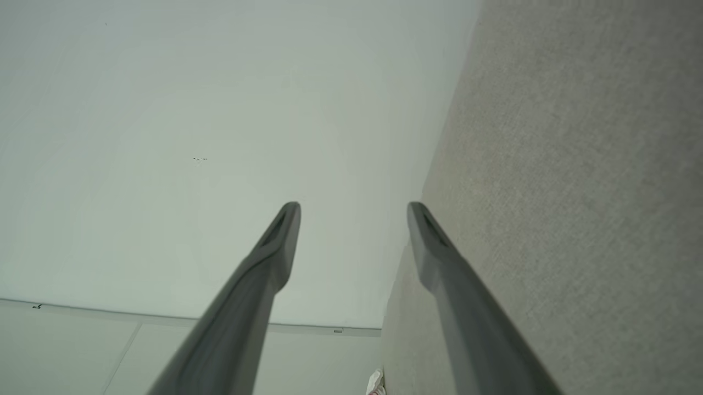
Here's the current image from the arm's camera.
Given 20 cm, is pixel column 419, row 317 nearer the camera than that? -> No.
